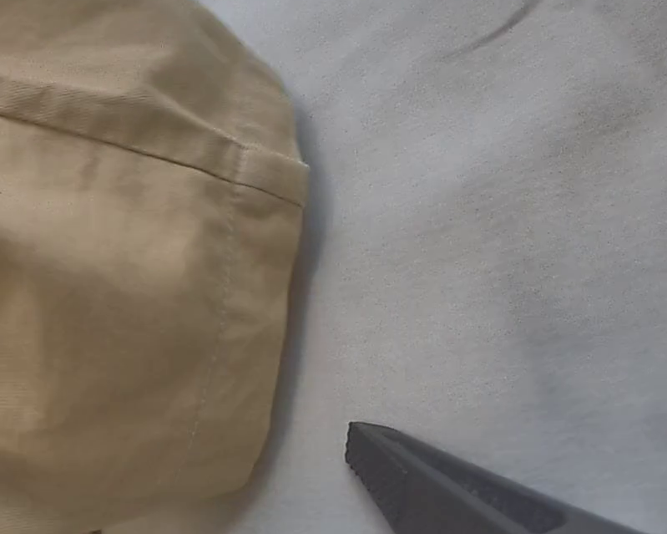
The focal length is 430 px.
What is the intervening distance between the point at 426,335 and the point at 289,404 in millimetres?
40

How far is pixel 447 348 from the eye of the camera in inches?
3.85

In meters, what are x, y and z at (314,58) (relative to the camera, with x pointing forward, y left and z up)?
(0.163, 0.003, 0.080)

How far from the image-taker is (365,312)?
11.3 cm

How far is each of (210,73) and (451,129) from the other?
64mm

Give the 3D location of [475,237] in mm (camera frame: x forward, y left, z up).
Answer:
(102, -32, 6)

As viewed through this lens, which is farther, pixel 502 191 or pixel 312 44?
pixel 312 44

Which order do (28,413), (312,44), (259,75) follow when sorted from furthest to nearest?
(312,44) → (259,75) → (28,413)

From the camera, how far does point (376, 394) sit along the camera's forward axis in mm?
103

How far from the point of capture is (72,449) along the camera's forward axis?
0.242ft

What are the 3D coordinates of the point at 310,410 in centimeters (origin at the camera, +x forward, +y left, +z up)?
(11.1, 0.4, -3.6)

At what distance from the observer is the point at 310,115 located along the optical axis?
152 mm

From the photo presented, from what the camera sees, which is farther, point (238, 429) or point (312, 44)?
point (312, 44)

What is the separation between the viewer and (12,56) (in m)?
0.076

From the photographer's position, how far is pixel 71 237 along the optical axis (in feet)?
0.230

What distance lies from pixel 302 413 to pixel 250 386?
0.062 feet

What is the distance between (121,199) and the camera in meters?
0.082

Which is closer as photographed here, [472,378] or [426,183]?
[472,378]

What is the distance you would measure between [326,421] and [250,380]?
2.2 centimetres

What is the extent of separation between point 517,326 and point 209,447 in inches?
2.75

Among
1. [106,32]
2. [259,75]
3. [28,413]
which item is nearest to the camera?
[28,413]

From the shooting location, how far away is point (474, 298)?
98 mm

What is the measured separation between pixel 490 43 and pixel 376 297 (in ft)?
0.243
